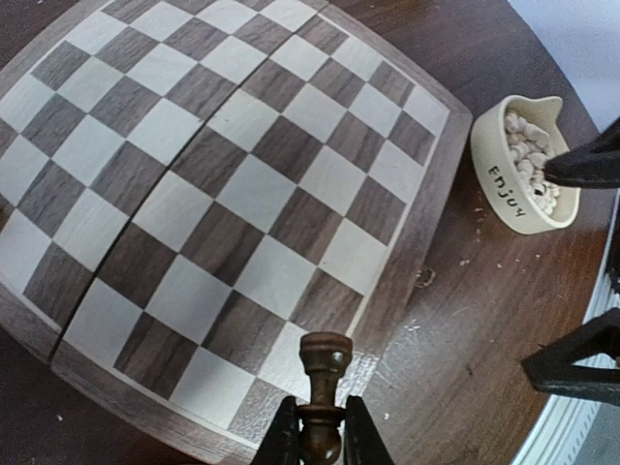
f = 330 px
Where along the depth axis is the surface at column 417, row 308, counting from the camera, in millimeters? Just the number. 205
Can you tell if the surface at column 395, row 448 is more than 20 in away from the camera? no
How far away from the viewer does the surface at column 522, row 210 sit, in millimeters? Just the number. 227
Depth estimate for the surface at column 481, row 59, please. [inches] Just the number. 11.7
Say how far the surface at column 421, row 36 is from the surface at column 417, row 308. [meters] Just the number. 0.257
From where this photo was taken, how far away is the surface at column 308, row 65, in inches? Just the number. 7.2
